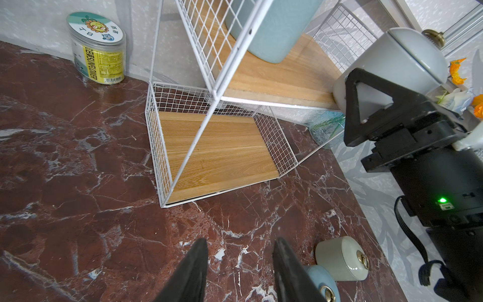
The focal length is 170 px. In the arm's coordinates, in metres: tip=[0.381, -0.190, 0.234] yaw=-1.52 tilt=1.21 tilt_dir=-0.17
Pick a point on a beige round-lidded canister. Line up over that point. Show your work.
Beige round-lidded canister: pixel (341, 256)
Spot straight below the gripper: (165, 277)
Error right in the image ≈ 0.319 m
Error up in the image ≈ 0.038 m
Image right, in the arm's axes = (cos(yaw), sin(yaw)) = (cos(-1.52), sin(-1.52)) = (0.051, -0.999)
Image up, in the arm's axes = (-sin(yaw), cos(yaw)) = (0.999, 0.051)
Move = error right × image right + error up × image up = 0.319 × (0.051, -0.999) + 0.038 × (0.999, 0.051) = (0.054, -0.317) m
Target = tip + move = (0.381, -0.190) + (0.054, -0.317) = (0.435, -0.507) m
Distance to move = √(0.054² + (-0.317)²) = 0.322 m
Lined up before moving (within 0.02 m)? 0.322 ≥ 0.02, so no
